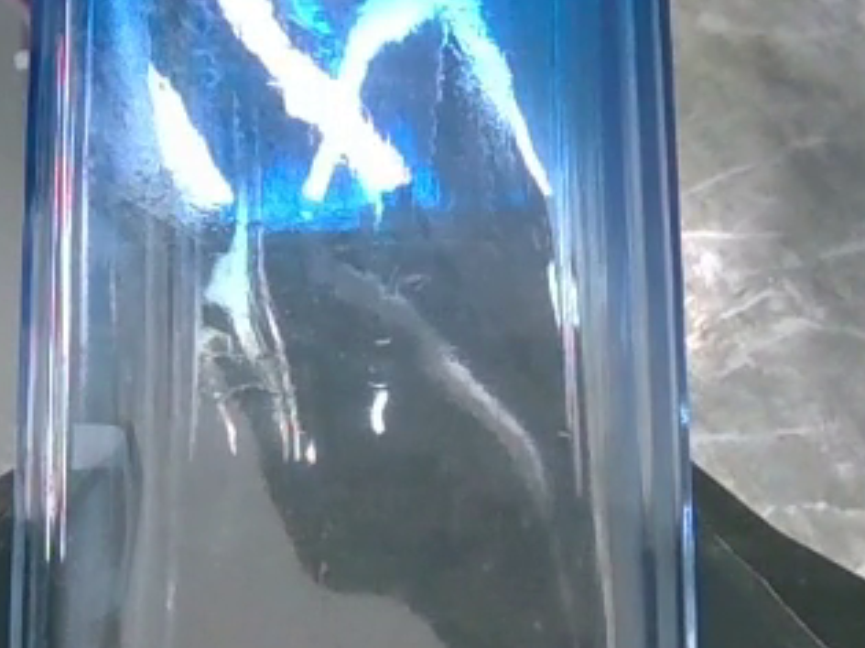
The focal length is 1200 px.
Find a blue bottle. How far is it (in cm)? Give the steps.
Location: (358, 580)
Edge pixels: (26, 299), (679, 299)
Size in the image = 679 - 26 = 653 px
Real size ≈ 5.9 cm
Distance = focal length * real size / size in the image = 1200 * 5.9 / 653 = 10.8 cm
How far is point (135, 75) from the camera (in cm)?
11.0
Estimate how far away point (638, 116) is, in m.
0.11
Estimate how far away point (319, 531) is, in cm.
10.3
